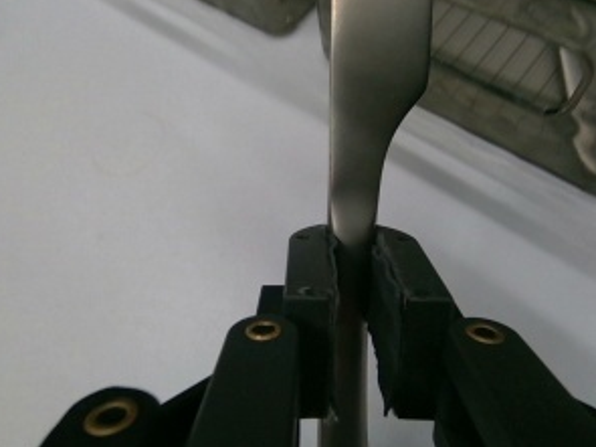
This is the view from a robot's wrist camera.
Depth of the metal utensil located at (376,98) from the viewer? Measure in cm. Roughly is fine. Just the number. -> 8
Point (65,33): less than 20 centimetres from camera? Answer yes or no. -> No
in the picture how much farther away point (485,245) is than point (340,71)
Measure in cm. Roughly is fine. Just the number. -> 9
